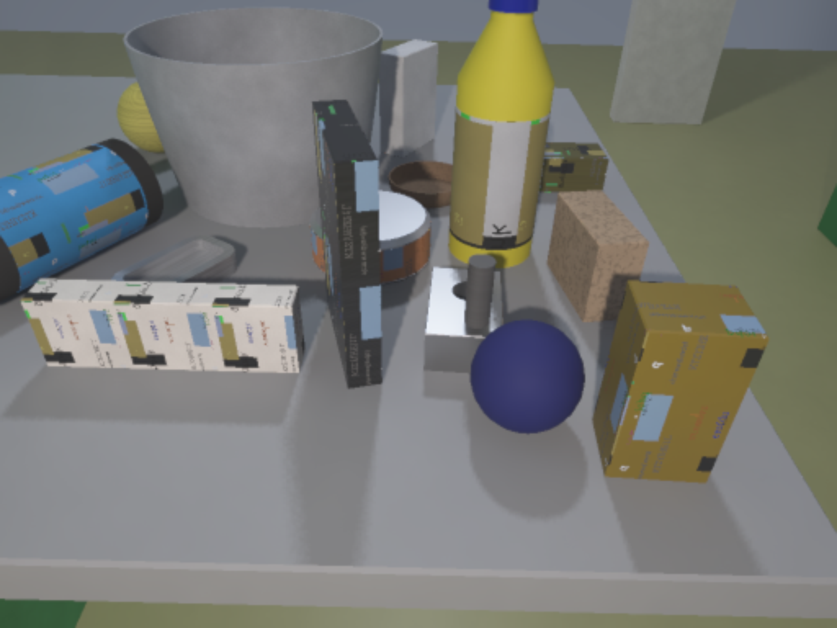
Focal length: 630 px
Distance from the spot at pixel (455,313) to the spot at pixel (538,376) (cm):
8.6
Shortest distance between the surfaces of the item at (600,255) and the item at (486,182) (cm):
1.5
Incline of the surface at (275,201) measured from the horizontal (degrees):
80
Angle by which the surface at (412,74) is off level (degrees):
90
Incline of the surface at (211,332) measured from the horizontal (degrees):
90
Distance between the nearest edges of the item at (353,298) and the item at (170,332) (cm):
1.9
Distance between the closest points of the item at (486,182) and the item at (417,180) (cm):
3.7
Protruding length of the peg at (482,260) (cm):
4.0
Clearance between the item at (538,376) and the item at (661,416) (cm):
0.9
